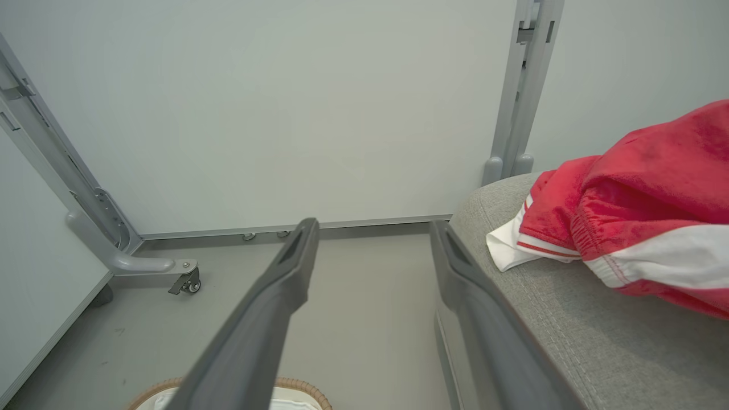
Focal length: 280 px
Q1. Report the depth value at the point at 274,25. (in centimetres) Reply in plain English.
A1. The camera is 47.8 cm from the point at 274,25.

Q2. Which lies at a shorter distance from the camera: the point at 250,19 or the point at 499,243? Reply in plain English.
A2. The point at 499,243 is the nearer one.

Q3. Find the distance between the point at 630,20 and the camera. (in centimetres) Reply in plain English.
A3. About 46.5 cm from the camera.

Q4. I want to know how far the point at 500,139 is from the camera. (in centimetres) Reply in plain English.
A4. 60.5 cm.

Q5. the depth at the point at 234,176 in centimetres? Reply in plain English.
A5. It's 65.4 cm away.

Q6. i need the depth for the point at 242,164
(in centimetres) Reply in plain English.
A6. 63.6 cm, roughly.

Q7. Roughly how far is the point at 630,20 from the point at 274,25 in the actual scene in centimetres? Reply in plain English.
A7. roughly 63.0 cm

